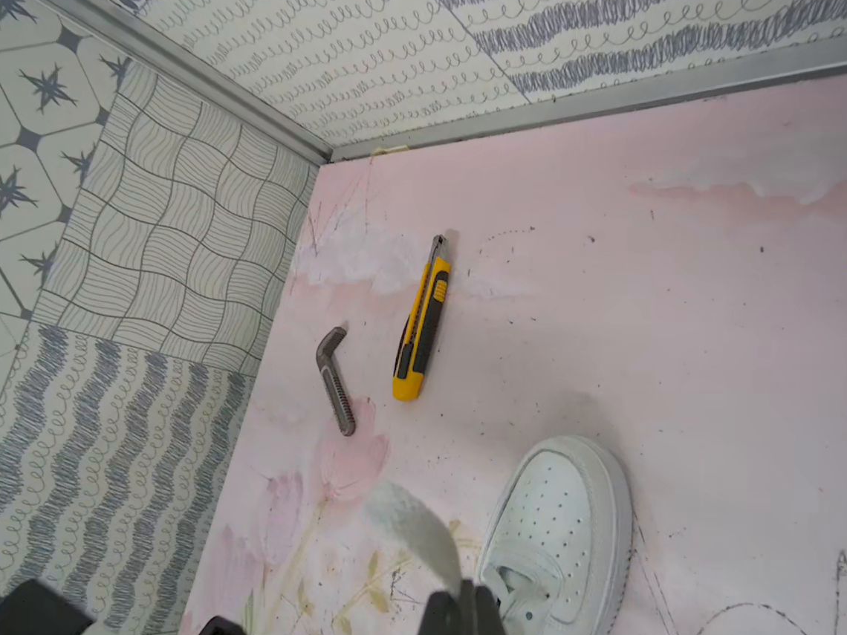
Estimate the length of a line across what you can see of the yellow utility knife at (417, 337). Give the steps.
Real size ≈ 15.4 cm
Edges: (400, 399), (445, 238)
Size in the image = √((445 − 400)² + (399 − 238)²) = 167 px
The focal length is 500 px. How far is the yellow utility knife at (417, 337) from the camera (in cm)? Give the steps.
Distance = focal length × real size ÷ size in the image = 500 × 15.4 ÷ 167 = 46.1 cm
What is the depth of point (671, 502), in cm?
31.4
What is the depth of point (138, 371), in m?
0.642
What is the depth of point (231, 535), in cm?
63.9
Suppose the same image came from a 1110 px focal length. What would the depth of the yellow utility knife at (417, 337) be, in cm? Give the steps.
Distance = focal length × real size ÷ size in the image = 1110 × 15.4 ÷ 167 = 102.4 cm
